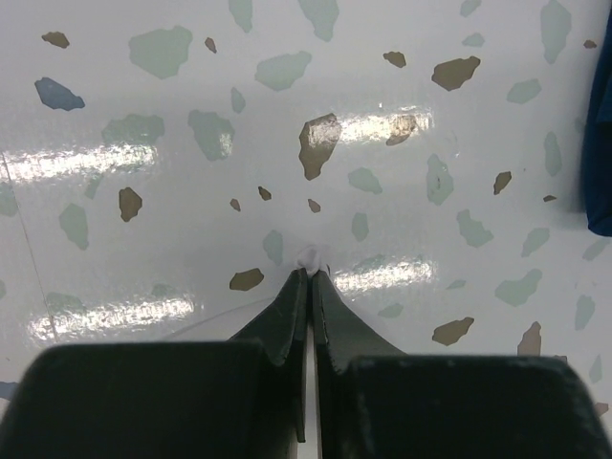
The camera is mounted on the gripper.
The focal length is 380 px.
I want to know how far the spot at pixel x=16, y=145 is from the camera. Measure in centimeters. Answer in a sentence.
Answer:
The spot at pixel x=16, y=145 appears at a camera distance of 12.9 cm.
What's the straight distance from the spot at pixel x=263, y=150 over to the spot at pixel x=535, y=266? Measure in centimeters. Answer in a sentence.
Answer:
The spot at pixel x=263, y=150 and the spot at pixel x=535, y=266 are 12.7 cm apart.
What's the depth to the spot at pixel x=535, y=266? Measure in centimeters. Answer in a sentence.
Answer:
The estimated depth of the spot at pixel x=535, y=266 from the camera is 16.3 cm.
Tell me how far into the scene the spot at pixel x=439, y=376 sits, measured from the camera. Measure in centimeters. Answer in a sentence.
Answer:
The camera depth at the spot at pixel x=439, y=376 is 3.2 cm.
